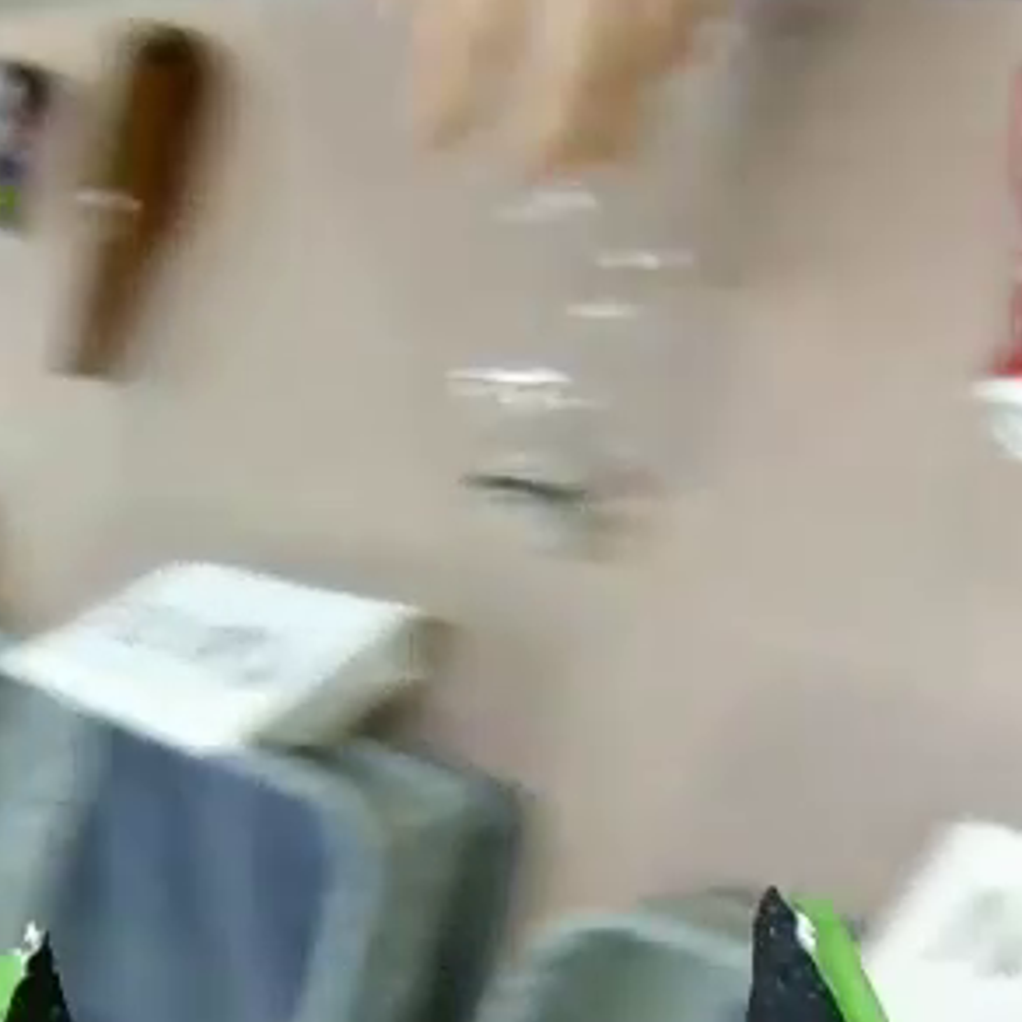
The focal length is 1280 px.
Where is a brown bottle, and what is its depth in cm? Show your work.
Position in the image: (134, 197)
Edges: (86, 187), (180, 218)
Size in the image = sqrt((180 - 86)**2 + (218 - 187)**2) = 99 px
Physical size ~ 5.1 cm
Depth = focal length * physical size / size in the image = 1280 * 5.1 / 99 = 65.9 cm
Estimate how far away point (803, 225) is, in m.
0.436
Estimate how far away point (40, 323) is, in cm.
70.0
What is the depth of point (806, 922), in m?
0.130
